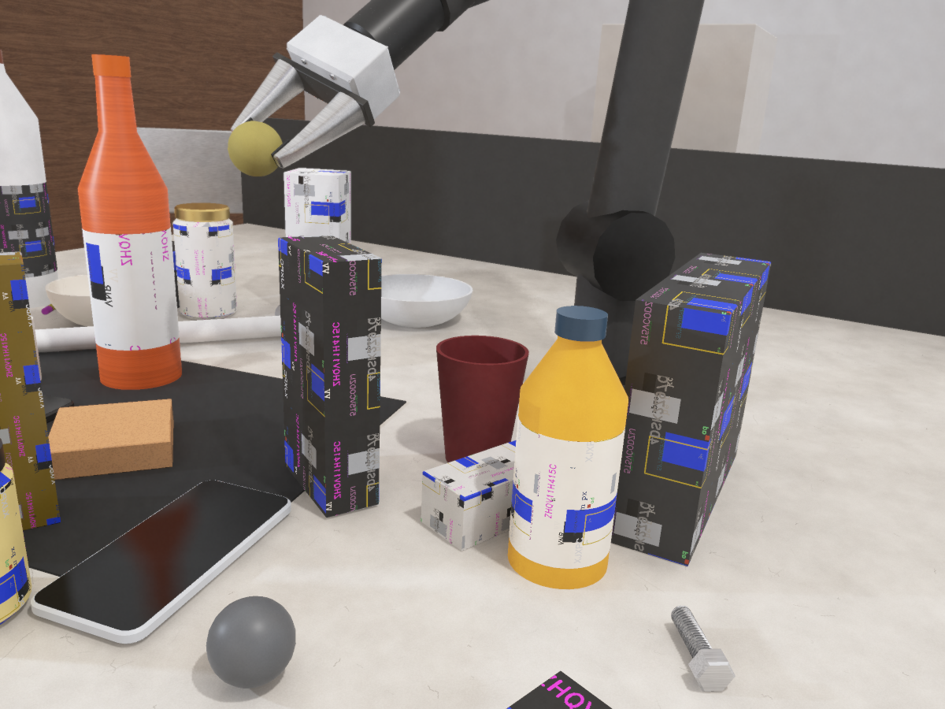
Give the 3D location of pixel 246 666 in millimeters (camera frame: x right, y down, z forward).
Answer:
(-106, 146, 351)

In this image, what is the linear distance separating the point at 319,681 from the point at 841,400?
2.093 feet

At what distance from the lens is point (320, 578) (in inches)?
18.00

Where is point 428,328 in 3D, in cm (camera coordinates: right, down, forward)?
(-5.7, -3.3, 96.5)

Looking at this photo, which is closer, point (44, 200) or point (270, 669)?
point (270, 669)

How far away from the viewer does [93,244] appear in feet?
2.22

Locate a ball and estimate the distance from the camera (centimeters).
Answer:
(250, 642), 35.2 centimeters

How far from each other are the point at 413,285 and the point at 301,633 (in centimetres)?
68.9

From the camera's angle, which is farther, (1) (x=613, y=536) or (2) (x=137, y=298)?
(2) (x=137, y=298)

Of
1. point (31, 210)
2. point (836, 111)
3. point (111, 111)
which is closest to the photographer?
point (111, 111)

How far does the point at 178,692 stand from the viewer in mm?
366

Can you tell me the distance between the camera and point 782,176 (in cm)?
110.4

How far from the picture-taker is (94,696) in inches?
14.21

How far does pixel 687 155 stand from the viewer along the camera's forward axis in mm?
1161

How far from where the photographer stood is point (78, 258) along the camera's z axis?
124.3 cm

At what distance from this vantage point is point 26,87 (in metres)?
2.82

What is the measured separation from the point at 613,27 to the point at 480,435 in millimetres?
2272

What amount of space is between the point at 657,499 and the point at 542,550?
0.09 metres
